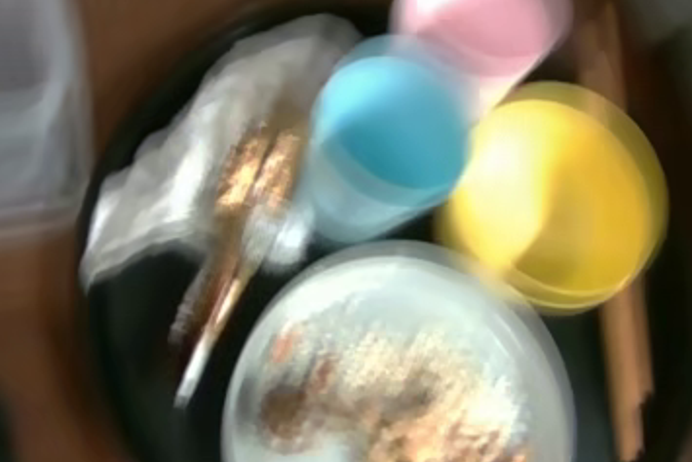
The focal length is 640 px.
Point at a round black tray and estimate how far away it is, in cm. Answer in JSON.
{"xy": [133, 299], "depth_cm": 33.1}
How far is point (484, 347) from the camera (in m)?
0.362
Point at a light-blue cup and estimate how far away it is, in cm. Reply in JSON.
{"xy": [390, 125], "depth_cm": 33.9}
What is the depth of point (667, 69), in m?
0.442
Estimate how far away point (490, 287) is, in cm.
35.7
